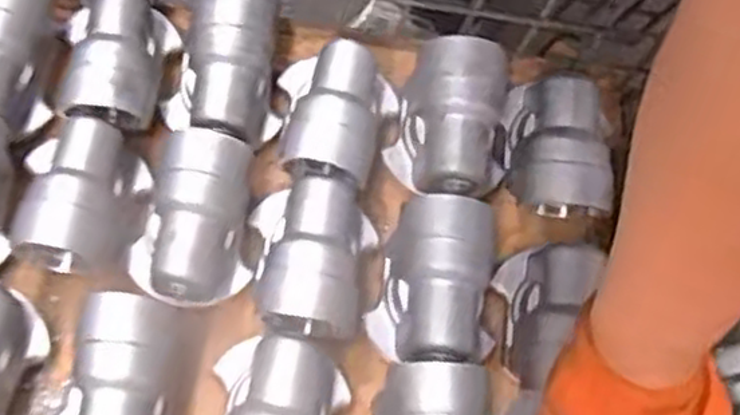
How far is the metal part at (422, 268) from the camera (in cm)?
68.2
